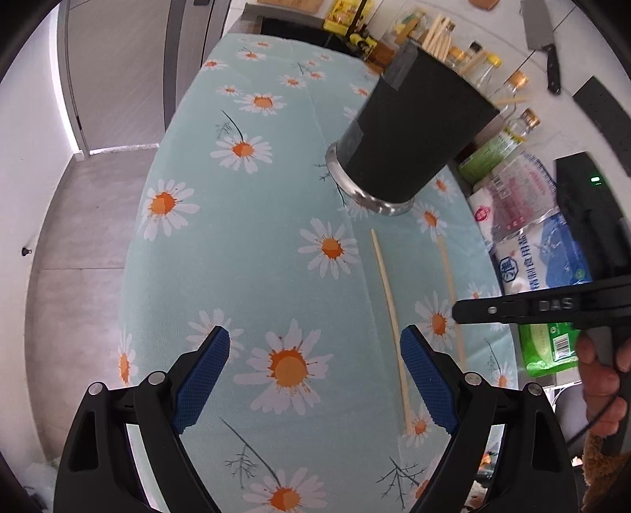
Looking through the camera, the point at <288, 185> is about 22.0 cm away.
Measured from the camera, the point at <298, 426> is 14.1 cm away.
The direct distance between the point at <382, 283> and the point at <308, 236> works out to 7.8 cm.
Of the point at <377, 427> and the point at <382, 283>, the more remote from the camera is the point at <382, 283>.
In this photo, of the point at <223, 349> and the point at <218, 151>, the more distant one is the point at <218, 151>.
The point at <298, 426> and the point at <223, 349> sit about 8.8 cm from each other.
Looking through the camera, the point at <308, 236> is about 20.5 cm away.
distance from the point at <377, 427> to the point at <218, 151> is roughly 28.4 cm
